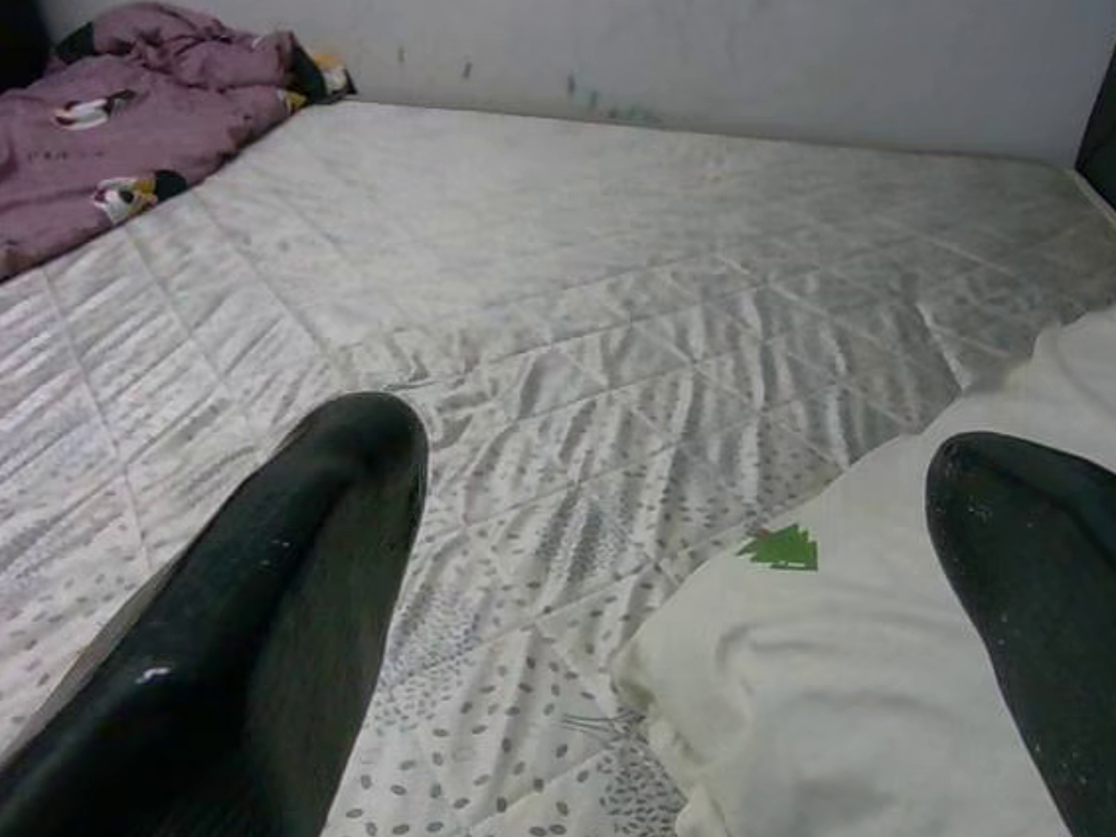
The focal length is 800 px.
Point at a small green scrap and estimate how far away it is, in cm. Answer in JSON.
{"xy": [785, 549], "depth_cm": 42.4}
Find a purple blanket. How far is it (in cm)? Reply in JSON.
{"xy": [153, 93], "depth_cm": 126.7}
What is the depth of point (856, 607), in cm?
37.6
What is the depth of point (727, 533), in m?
0.597
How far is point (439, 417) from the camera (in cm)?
69.5
